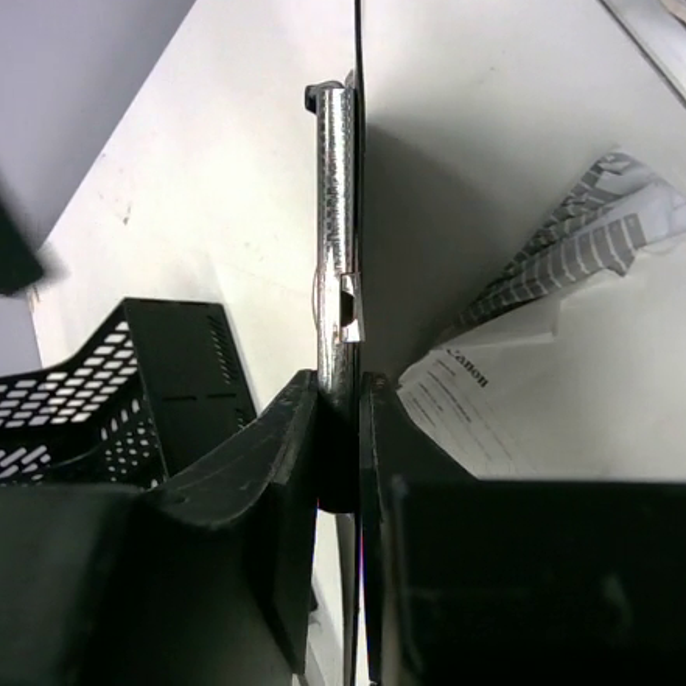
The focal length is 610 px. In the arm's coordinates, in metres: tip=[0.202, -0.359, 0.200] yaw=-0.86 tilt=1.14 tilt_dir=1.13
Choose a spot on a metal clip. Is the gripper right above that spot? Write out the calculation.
Metal clip: pixel (333, 220)
Spot straight below the gripper: (616, 381)
Offset right in the picture ~ 0.019 m (as if seen from straight overhead; perspective puts the point's pixel left of the landing spot)
Offset up in the picture ~ 0.034 m
Picture right, in the arm's axes = (cos(yaw), sin(yaw)) = (cos(-0.86), sin(-0.86)) = (0.652, -0.758)
Picture up, in the arm's axes = (-sin(yaw), cos(yaw)) = (0.758, 0.652)
Move = offset right * picture right + offset up * picture up = 0.019 * (0.652, -0.758) + 0.034 * (0.758, 0.652) = (0.038, 0.008) m
Goal = tip + move = (0.202, -0.359) + (0.038, 0.008) = (0.240, -0.351) m
Length of the move = sqrt(0.038**2 + 0.008**2) = 0.039 m
Lined up (within 0.02 m)? 0.039 >= 0.02, so no
